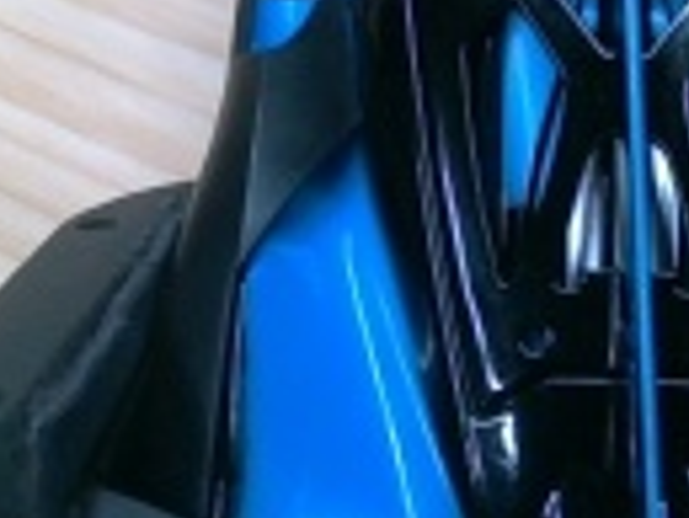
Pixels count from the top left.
dist the surface at x=686, y=13 to the surface at x=280, y=178 - 1 in.
measured depth of the surface at x=280, y=178 - 3 in.
the surface at x=429, y=371 depth from viewpoint - 3 in.
the surface at x=686, y=13 depth value - 3 in.
the surface at x=360, y=301 depth - 3 in.
